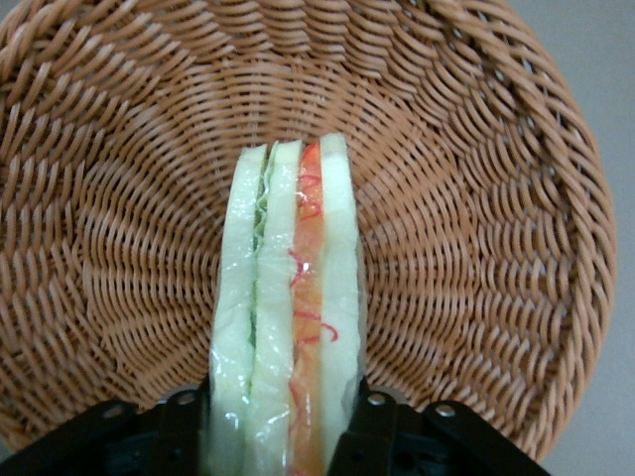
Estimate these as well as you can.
[request] what depth is the sandwich seen at (x=289, y=308) at
Report lengths in mm. Leave out the unit.
[reply] 127
[request] I want to know how far the sandwich seen at (x=289, y=308) is from the spot at (x=170, y=350). Report lengths in mm. Leave out the unit.
[reply] 123
[request] Which lies at the greater depth: the spot at (x=46, y=196) or the spot at (x=102, y=38)?
[reply] spot at (x=46, y=196)
[request] From this vantage point, how far off is the spot at (x=163, y=389) (mm)? Leave out the unit.
[reply] 222
[request] closer to camera: the spot at (x=259, y=140) or the spot at (x=317, y=434)?
[reply] spot at (x=317, y=434)
